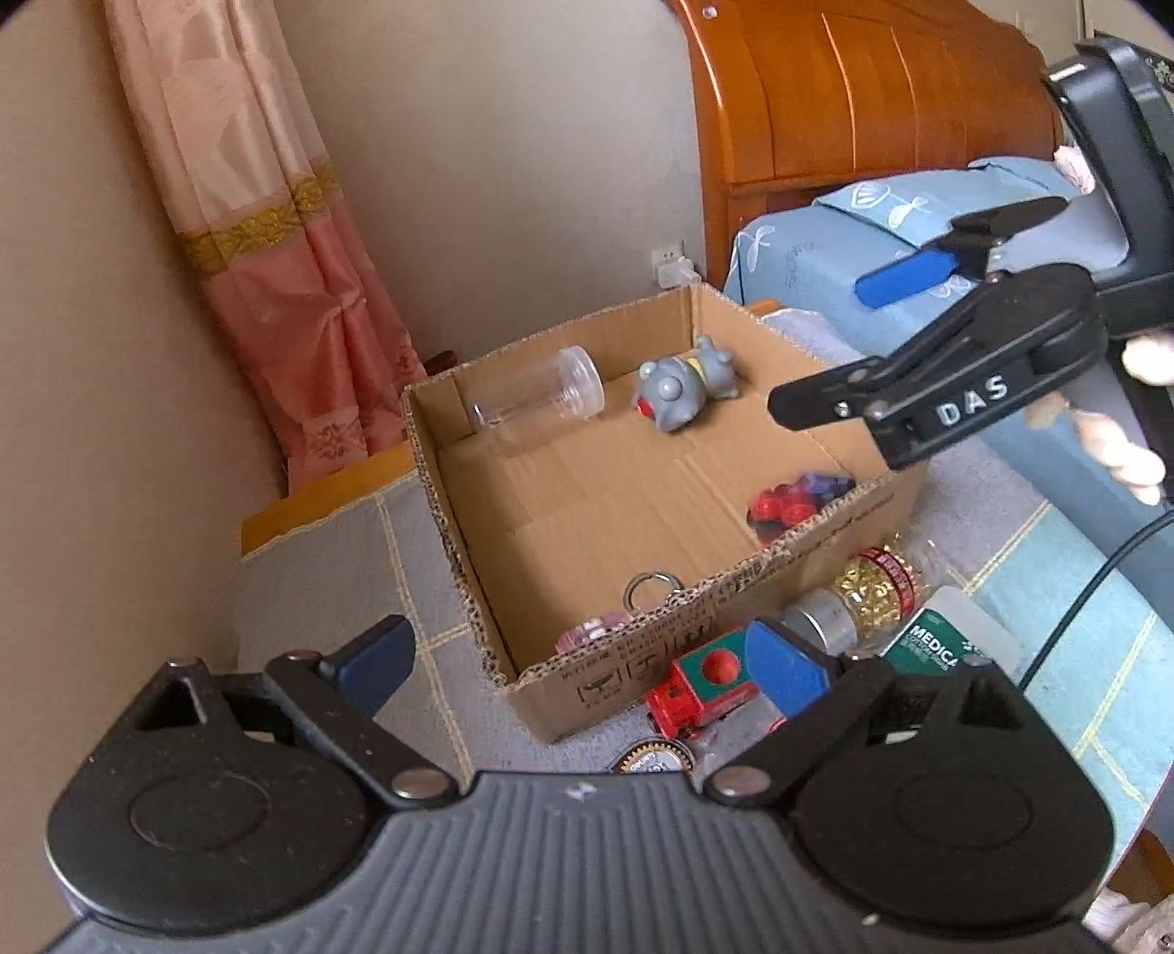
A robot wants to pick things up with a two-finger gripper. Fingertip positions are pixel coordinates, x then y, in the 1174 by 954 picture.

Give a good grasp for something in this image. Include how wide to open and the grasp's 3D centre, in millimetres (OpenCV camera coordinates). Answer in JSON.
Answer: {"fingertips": [[628, 390], [712, 427]], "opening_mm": 75, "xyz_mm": [60, -59, 374]}

